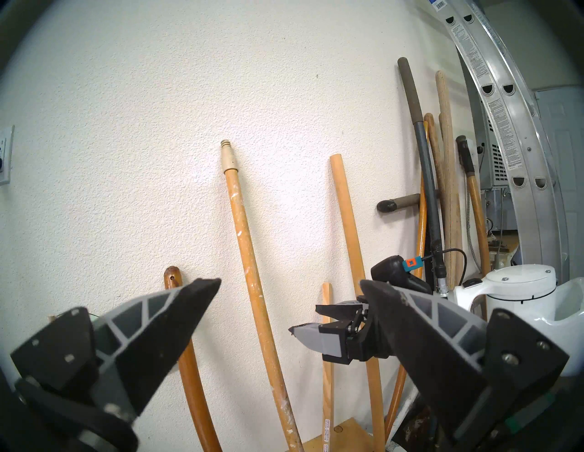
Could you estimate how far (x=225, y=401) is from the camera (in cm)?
45.7

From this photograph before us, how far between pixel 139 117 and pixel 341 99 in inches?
19.01

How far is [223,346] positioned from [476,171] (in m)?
1.176

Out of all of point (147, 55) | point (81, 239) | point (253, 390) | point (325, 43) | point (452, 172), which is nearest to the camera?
point (81, 239)

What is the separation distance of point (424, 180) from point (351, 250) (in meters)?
0.346

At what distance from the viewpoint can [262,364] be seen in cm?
49.8

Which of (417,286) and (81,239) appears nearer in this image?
(417,286)

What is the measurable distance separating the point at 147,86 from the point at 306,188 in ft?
1.296

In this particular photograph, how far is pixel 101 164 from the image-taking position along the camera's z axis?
1.141 feet

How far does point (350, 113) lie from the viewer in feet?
1.919

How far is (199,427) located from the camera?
0.980ft

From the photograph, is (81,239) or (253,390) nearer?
(81,239)

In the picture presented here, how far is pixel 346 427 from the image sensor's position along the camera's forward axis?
0.577m

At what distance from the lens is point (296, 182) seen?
1.708ft

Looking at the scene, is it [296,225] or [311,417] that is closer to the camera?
[296,225]

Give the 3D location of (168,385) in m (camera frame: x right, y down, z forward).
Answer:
(-0.254, 0.336, 0.403)

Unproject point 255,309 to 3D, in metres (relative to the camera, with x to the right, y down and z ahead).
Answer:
(-0.058, 0.140, 0.359)

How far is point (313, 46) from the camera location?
526 mm

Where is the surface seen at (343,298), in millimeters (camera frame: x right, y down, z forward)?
(146, 200, 596)

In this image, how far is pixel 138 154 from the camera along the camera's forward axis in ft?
1.233

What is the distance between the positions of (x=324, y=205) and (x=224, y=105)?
32.1cm

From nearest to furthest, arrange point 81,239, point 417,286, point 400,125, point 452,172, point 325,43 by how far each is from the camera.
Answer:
1. point 417,286
2. point 81,239
3. point 325,43
4. point 452,172
5. point 400,125

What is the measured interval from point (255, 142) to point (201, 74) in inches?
7.02
